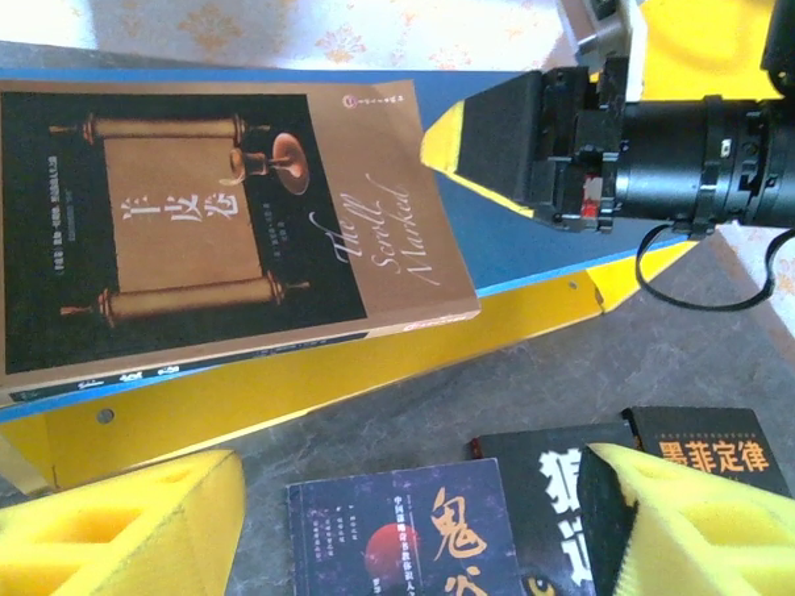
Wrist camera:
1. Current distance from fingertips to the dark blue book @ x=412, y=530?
Approx. 28.1 centimeters.
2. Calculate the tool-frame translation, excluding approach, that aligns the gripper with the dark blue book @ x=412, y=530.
Right by 0.2 centimeters, then down by 22.6 centimeters.
